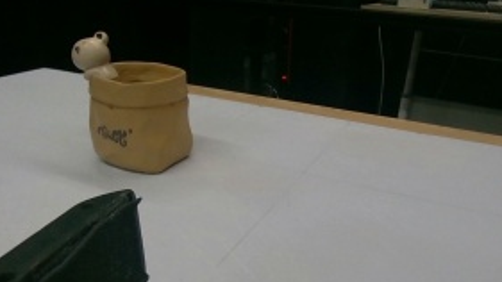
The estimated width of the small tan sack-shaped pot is 0.08 m.
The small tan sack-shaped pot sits 0.31 m from the camera.
